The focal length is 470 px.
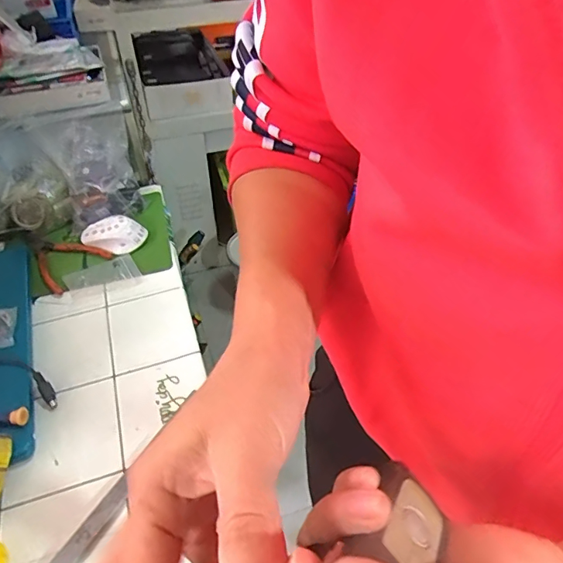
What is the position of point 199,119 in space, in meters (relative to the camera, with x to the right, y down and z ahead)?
(-0.224, -0.441, 1.266)

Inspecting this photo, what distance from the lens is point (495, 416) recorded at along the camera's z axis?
0.21 meters

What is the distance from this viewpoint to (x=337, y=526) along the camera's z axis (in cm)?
16.2

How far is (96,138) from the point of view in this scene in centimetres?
70.8

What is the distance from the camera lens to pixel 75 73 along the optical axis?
72.2cm

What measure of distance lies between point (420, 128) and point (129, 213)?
2.161 feet

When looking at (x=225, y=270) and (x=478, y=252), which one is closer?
(x=478, y=252)

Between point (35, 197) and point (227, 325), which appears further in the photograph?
point (227, 325)

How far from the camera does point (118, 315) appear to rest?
2.009 feet

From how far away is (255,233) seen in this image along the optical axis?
0.27m

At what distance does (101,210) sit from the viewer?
28.24 inches

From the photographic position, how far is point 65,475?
469mm

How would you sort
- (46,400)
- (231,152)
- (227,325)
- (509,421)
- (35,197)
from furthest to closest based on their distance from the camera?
1. (227,325)
2. (35,197)
3. (46,400)
4. (231,152)
5. (509,421)

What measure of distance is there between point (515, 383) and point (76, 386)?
1.599 feet

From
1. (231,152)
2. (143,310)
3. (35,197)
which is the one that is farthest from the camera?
(35,197)

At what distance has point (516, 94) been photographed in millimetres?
139

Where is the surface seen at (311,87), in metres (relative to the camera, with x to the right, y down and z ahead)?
(0.017, -0.109, 0.260)

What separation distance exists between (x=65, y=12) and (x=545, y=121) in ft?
3.42

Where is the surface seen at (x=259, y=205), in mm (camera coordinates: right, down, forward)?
(-14, -46, 283)

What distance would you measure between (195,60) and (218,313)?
2.578 ft

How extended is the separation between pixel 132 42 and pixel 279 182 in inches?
41.70

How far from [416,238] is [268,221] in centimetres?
10.9

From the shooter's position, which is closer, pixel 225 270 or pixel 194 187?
pixel 194 187
